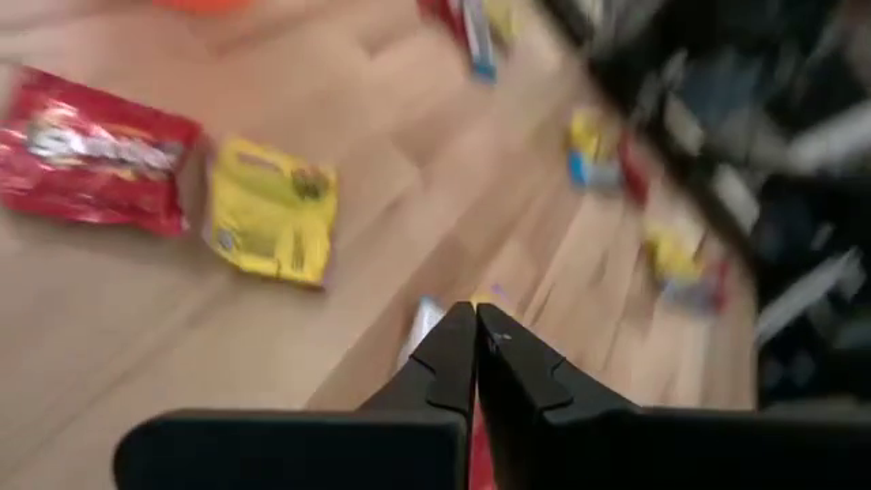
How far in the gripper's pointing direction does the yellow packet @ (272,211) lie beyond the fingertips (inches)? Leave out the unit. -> 5.4
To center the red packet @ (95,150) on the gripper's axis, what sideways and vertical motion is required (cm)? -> left: 16.7 / up: 3.0
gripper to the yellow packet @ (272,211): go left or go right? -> left
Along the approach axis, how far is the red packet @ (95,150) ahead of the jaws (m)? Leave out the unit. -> 0.105
